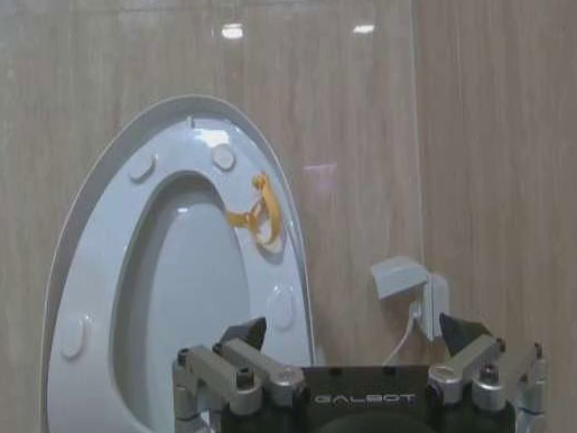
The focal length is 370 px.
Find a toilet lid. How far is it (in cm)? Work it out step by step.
Location: (154, 272)
Edge pixels: (47, 289), (306, 286)
Apparent span = √((306 - 47)² + (289 - 286)²) = 259 px
True span ≈ 36.6 cm
Distance = focal length · true span / apparent span = 370 · 36.6 / 259 = 52.3 cm
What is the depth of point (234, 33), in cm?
83.1
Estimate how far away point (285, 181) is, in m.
0.56
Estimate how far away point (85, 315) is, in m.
0.51
